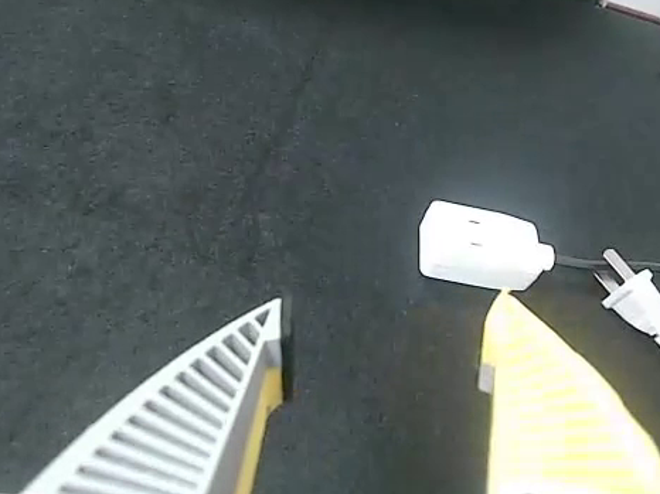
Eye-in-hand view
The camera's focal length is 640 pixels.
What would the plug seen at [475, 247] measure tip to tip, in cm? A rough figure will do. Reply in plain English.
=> 6 centimetres or so.
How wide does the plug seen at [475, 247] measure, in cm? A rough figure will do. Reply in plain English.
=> 3 centimetres
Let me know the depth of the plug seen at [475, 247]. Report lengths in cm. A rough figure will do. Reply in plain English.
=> 26 centimetres.
